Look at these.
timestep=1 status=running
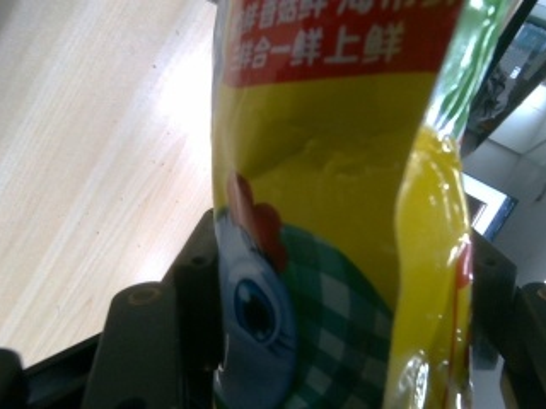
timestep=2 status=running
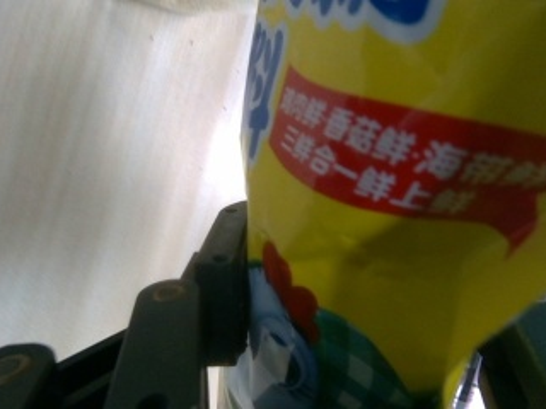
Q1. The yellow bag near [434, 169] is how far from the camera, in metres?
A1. 0.05

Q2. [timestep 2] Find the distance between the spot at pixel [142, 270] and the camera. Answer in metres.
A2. 0.21

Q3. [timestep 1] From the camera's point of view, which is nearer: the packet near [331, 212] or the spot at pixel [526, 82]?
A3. packet near [331, 212]

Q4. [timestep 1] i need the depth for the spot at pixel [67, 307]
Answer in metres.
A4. 0.27

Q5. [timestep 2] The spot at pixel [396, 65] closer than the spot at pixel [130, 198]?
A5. Yes

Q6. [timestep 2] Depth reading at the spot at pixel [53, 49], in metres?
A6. 0.15

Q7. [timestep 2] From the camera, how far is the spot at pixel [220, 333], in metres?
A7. 0.08

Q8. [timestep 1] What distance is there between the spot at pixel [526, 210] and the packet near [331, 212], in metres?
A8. 4.18

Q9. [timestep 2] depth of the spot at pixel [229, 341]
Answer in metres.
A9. 0.08

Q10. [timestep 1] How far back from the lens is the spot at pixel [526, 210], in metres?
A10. 3.45

